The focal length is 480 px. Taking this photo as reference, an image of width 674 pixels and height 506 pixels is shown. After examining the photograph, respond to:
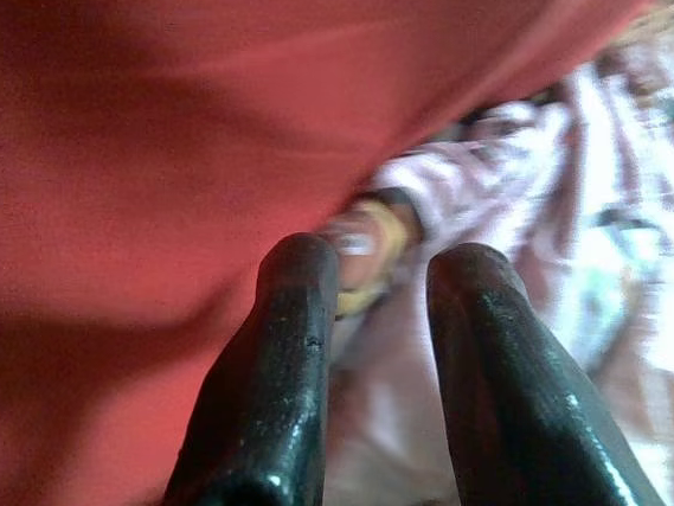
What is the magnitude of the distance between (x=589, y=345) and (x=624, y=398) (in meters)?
0.03

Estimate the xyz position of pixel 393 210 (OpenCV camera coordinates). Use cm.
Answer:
(3.0, -2.2, 25.1)

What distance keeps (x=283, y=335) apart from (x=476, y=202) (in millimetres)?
251

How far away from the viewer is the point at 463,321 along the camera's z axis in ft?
0.24

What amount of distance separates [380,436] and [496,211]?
6.03 inches

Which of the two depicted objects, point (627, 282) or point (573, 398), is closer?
point (573, 398)

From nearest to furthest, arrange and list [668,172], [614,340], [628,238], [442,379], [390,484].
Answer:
[442,379]
[390,484]
[614,340]
[628,238]
[668,172]

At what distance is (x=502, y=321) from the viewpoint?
0.225 feet

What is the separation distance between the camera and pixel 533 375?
2.37 inches

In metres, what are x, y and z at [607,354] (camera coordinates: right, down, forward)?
(0.164, 0.062, 0.288)

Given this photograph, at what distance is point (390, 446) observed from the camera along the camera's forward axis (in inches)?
9.54

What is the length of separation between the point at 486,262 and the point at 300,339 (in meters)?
0.04

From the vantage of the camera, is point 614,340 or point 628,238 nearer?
point 614,340

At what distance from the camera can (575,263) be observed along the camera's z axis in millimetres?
312

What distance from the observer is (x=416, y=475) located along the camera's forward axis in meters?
0.25

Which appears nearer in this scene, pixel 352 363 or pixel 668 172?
pixel 352 363

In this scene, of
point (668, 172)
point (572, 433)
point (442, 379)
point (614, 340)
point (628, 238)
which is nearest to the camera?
point (572, 433)

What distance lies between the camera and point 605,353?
28.8 centimetres

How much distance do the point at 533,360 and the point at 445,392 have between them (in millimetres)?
23

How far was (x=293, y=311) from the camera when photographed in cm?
7.0

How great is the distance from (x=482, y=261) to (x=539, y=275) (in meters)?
0.23

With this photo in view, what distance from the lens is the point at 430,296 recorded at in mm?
99

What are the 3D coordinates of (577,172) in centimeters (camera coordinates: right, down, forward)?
(18.0, -6.0, 35.1)
